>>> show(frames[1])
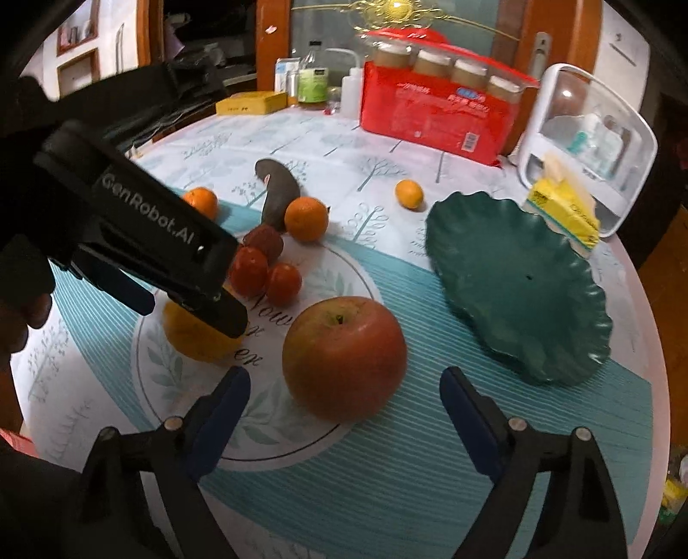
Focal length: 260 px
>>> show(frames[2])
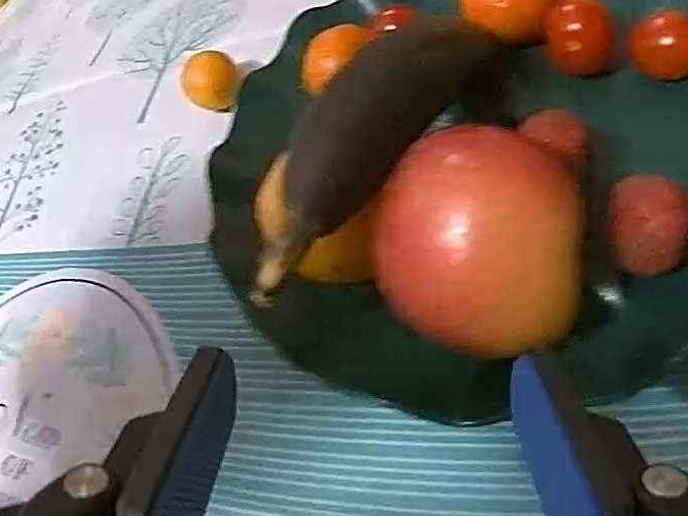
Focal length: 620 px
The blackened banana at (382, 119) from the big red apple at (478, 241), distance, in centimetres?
4.5 cm.
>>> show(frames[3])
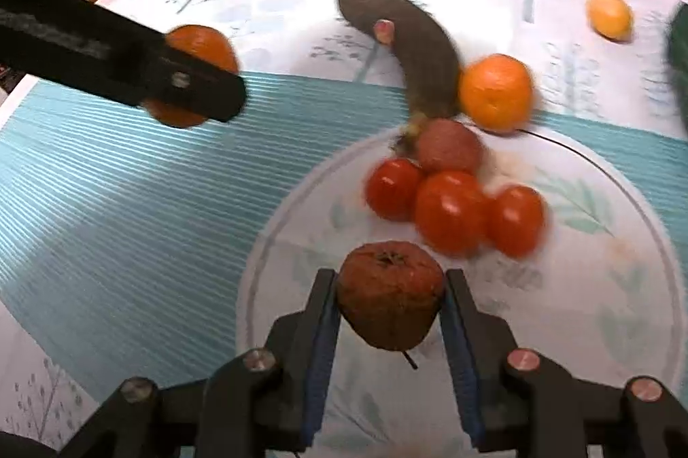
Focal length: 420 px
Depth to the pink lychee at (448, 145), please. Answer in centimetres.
17.9 cm.
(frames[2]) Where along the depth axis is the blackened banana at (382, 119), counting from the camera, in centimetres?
17.4 cm.
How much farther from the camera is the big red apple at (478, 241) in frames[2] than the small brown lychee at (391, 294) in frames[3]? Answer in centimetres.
5.4 cm.
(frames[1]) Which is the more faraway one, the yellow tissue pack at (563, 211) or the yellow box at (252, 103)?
The yellow box.
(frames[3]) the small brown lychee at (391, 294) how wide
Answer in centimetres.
2.8 cm.
